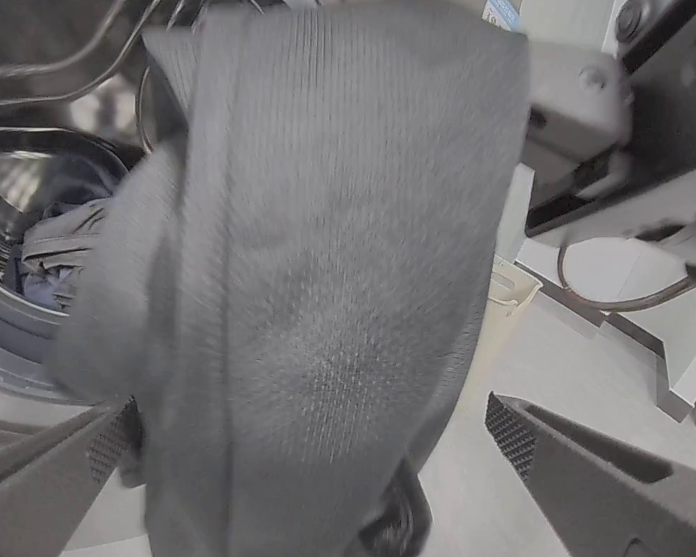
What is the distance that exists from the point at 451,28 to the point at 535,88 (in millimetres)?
26

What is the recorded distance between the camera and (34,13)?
0.248 m

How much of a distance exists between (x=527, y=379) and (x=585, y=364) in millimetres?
554

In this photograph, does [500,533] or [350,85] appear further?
[500,533]

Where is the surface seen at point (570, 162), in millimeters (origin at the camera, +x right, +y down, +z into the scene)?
(68, -33, 101)

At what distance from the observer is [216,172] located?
7.5 cm

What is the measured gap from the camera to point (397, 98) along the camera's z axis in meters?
0.077

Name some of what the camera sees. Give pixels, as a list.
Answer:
- grey garment (306,240)

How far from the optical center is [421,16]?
78mm

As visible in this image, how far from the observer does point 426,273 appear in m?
0.081

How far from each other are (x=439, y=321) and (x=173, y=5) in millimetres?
483

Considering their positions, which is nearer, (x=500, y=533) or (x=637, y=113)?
(x=637, y=113)

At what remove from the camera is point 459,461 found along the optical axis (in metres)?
0.783

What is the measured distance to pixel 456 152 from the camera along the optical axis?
3.13 inches

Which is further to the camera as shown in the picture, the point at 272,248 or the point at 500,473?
the point at 500,473

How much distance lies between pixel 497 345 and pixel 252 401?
890 millimetres

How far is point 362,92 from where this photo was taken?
0.251ft

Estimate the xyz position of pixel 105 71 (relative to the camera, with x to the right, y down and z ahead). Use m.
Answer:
(-0.281, -0.234, 0.330)
